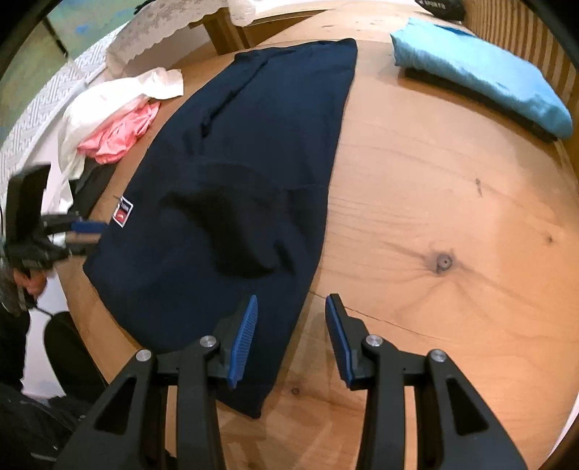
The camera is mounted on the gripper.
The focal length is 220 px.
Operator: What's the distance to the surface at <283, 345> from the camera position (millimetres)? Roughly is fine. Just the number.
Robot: 130
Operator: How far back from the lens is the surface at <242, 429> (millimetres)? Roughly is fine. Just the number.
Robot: 114
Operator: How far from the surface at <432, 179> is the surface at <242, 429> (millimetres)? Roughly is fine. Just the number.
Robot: 240
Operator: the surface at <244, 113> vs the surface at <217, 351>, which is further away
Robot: surface at <244, 113>
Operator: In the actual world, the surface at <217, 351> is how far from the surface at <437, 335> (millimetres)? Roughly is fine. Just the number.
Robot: 127
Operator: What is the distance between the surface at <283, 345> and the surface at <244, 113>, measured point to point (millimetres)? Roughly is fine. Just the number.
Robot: 244
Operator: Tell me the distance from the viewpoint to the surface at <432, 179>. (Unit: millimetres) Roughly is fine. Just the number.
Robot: 151
